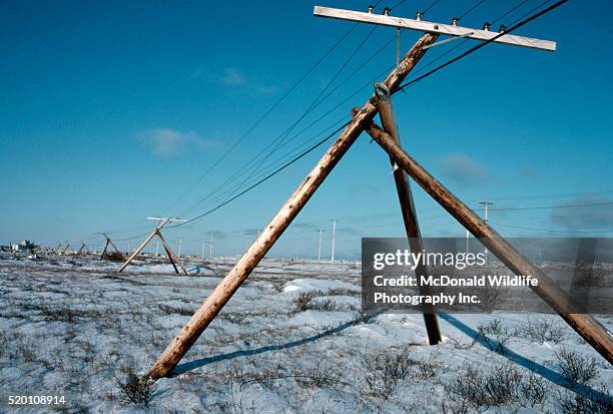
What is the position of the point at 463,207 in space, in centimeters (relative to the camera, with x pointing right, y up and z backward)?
(156, 0, -348)

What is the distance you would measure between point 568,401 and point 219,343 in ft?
14.5

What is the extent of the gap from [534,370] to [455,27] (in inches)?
174

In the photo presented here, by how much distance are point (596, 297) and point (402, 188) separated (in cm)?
1319

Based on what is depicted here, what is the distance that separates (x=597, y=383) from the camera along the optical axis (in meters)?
3.79

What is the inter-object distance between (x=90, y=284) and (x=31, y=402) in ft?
38.2

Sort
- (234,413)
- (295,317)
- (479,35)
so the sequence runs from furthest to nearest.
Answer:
(295,317) → (479,35) → (234,413)

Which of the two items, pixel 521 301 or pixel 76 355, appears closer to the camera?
pixel 76 355

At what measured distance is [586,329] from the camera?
2.93m

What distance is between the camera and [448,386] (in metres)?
3.69

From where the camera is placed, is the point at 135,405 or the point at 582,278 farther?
the point at 582,278

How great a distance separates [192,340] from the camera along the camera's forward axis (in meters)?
3.91

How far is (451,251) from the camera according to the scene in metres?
6.66

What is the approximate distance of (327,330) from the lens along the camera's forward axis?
6516 millimetres

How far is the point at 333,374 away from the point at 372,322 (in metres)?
3.26

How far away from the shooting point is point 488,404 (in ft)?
10.5

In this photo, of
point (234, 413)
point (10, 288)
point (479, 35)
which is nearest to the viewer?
point (234, 413)

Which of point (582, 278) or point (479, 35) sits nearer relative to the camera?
point (479, 35)

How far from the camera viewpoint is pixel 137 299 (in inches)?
393

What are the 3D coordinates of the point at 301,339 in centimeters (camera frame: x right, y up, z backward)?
(-8, -222, -589)

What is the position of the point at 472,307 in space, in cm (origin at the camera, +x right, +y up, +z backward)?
(473, -286, -1000)

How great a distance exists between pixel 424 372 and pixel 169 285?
12684 mm

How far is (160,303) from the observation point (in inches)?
369
